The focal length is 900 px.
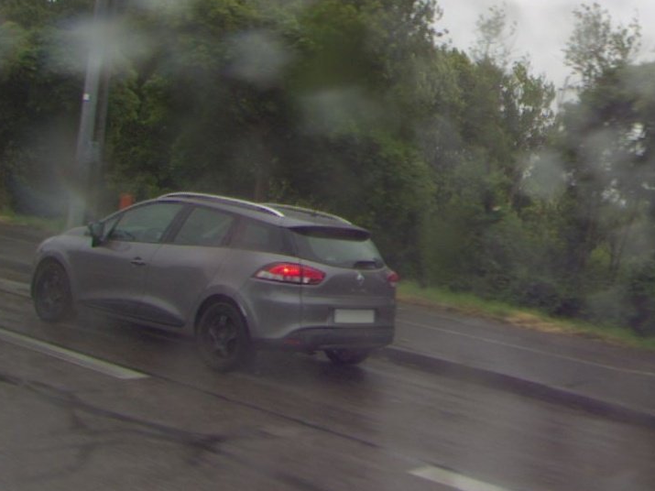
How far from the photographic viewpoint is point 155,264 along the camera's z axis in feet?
29.5

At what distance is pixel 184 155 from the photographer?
1857 centimetres

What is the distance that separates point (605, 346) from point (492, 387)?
314 cm

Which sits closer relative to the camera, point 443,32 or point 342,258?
point 342,258

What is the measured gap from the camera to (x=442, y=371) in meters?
9.25

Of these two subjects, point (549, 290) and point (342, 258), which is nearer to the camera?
point (342, 258)

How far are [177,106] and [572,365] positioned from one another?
10.8 meters

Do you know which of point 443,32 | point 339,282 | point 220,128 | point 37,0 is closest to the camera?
point 339,282

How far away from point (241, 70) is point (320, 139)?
1.78m

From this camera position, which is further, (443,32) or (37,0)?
(37,0)

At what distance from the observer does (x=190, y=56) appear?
15.2m

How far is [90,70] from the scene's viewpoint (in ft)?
68.2

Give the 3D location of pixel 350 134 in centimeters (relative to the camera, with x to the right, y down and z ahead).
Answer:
(42, -174, 1501)

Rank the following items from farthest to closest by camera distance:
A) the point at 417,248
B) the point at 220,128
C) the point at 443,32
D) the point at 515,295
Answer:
the point at 443,32
the point at 417,248
the point at 220,128
the point at 515,295

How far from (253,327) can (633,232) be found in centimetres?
1478

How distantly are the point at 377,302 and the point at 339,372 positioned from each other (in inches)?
32.8

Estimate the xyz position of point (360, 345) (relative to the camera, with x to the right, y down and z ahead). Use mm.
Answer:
(296, 812, 7739)

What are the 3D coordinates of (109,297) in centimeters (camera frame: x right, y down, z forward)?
(-198, 47, 934)

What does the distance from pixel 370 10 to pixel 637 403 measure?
12.2 meters

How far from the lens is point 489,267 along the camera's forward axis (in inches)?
652

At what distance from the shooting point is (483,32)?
21.5 meters

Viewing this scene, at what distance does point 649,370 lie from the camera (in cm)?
962

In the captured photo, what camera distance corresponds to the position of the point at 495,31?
70.6 feet
